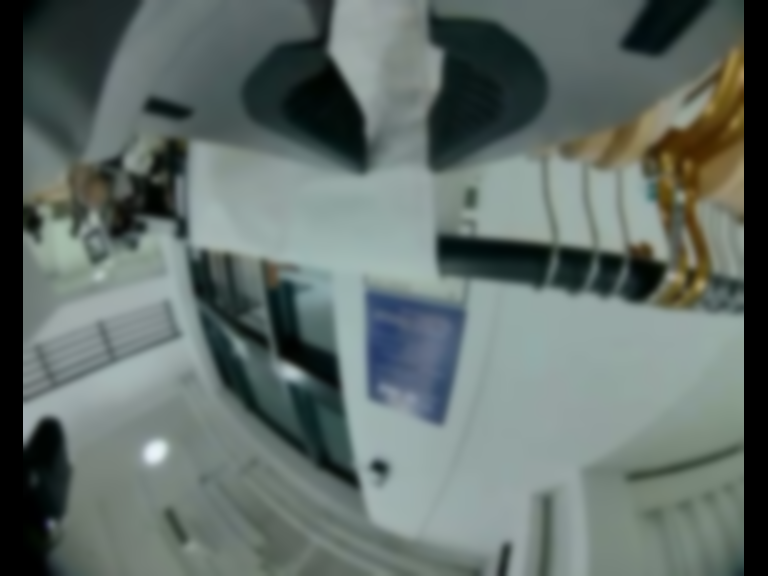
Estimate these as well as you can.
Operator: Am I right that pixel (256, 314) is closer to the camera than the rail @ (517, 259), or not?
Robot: No.
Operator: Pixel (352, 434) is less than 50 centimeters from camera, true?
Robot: No.
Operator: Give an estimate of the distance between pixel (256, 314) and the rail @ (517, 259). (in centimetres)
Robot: Approx. 215.7 centimeters.
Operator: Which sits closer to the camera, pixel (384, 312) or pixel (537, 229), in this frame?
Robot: Pixel (537, 229).
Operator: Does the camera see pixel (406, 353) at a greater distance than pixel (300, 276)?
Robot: No.
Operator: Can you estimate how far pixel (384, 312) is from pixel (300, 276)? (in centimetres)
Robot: Approx. 93.8 centimeters.
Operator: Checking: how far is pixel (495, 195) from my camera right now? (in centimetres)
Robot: Approx. 38.0 centimeters.
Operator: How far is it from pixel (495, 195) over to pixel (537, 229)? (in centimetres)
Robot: Approx. 12.3 centimeters.
